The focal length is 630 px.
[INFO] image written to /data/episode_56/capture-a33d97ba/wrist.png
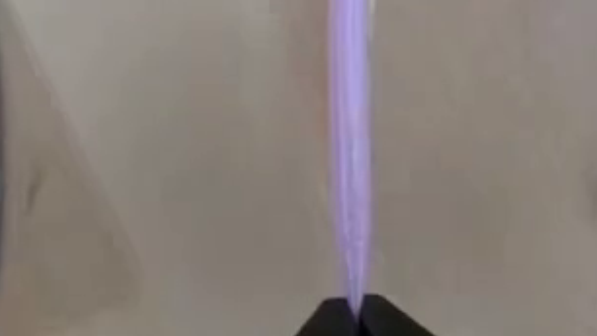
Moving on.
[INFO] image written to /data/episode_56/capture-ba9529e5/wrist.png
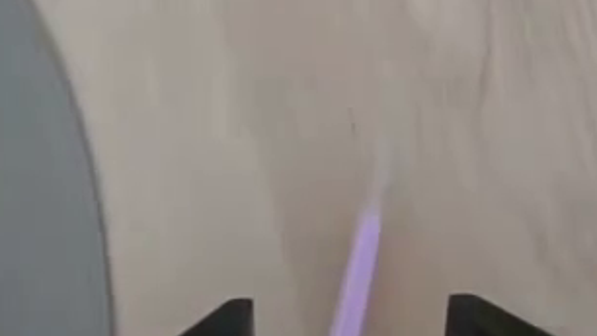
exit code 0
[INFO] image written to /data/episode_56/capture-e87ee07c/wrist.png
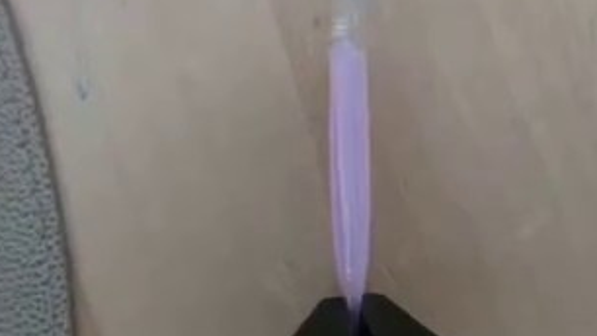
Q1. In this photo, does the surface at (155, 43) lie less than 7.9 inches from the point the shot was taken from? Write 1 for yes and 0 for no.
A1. 1

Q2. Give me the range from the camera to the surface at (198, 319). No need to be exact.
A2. ~4 inches

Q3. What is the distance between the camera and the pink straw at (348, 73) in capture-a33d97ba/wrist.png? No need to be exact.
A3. ~5 inches

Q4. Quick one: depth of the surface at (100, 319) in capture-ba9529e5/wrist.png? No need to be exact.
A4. ~6 inches

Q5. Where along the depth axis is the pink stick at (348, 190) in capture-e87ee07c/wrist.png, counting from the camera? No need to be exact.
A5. ~4 inches

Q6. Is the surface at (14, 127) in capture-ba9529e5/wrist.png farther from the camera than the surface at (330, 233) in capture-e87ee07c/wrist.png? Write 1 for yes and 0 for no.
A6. 1

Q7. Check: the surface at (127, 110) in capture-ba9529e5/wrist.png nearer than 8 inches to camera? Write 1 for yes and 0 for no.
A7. 1

